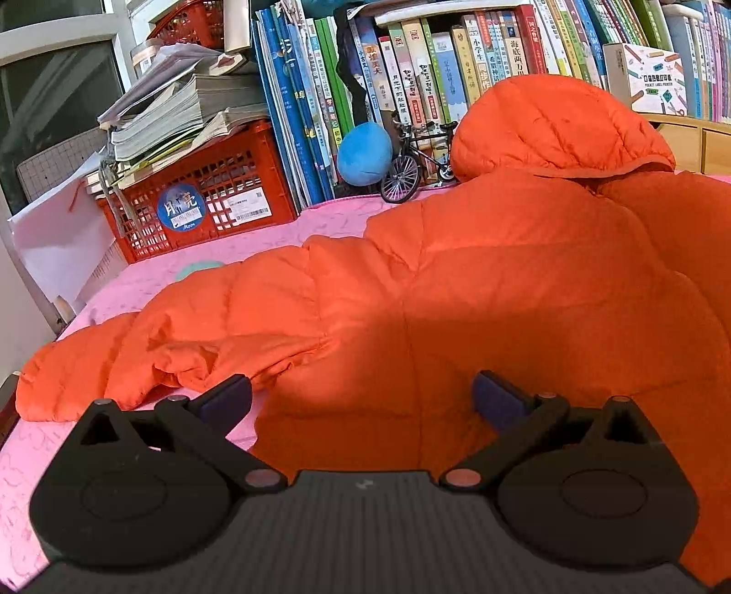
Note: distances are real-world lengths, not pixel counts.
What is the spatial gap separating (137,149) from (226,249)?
0.201 meters

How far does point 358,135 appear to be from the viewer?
360 millimetres

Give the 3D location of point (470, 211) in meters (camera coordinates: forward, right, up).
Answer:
(0.221, 0.073, 0.059)

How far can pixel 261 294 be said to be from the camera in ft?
0.684

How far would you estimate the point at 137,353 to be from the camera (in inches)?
7.49

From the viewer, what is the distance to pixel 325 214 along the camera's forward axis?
418 mm

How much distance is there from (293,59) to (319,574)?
0.441 metres

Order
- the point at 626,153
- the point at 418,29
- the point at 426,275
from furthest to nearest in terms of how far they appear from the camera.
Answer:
the point at 418,29
the point at 626,153
the point at 426,275

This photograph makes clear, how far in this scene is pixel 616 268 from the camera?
151 mm

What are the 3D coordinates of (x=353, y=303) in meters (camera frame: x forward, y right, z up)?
(0.185, -0.006, -0.003)

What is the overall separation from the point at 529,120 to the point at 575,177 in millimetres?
76

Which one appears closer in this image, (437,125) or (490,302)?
(490,302)

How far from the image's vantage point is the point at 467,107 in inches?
15.03

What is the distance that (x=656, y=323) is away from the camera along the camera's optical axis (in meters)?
0.117

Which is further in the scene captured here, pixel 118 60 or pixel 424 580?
pixel 118 60

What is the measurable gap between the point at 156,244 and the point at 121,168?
5.86 inches

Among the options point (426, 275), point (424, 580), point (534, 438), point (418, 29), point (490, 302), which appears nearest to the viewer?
point (424, 580)

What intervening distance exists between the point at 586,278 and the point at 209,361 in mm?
208

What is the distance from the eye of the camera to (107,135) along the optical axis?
443 millimetres

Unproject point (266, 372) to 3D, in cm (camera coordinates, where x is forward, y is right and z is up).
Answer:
(16.0, -4.8, -3.7)

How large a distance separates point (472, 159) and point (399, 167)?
120mm

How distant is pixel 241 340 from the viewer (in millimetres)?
178
